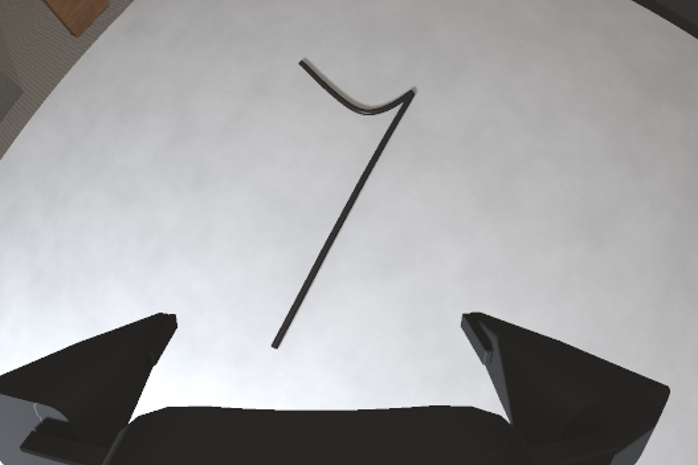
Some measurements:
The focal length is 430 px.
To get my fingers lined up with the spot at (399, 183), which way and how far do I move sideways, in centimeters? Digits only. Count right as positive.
7.2

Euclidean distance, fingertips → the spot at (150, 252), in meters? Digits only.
0.328

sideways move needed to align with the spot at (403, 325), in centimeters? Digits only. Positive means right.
6.9

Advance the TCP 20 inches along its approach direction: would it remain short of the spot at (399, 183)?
no

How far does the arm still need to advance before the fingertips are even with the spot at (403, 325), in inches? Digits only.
7.8

